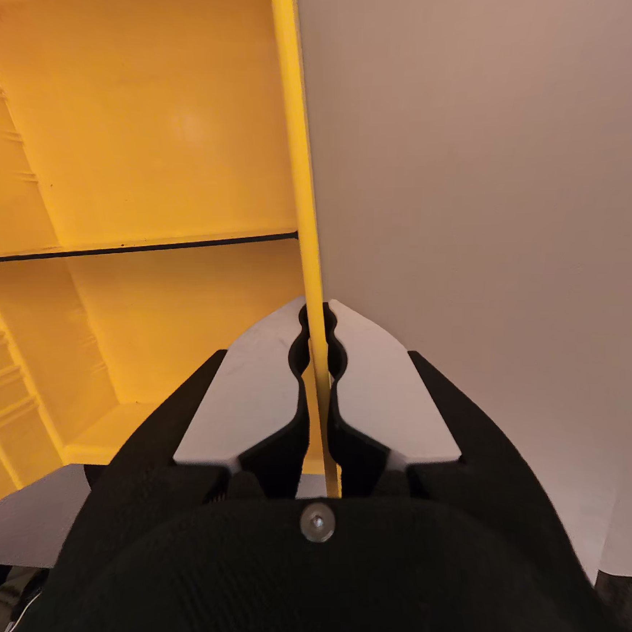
The distance from the camera to the point at (77, 427) is 9 inches.
The camera depth at the point at (428, 301) is 7 inches.
Looking through the camera, the point at (137, 363) is about 9 inches away.
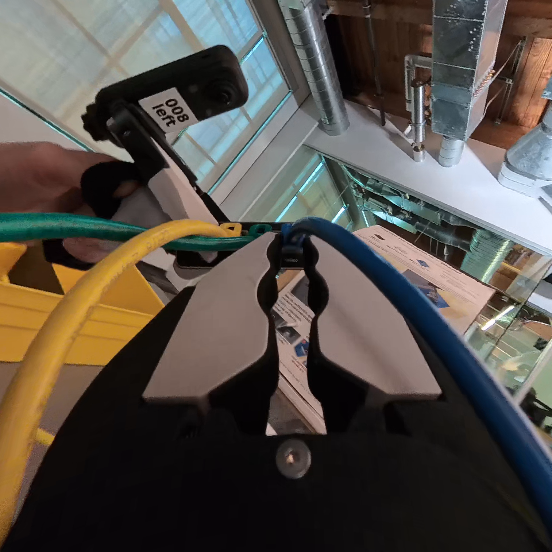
The distance from the camera to the point at (19, 125) is 85 inches.
The camera depth at the point at (204, 46) is 104 inches.
Looking through the camera, the point at (255, 43) is about 115 inches away.
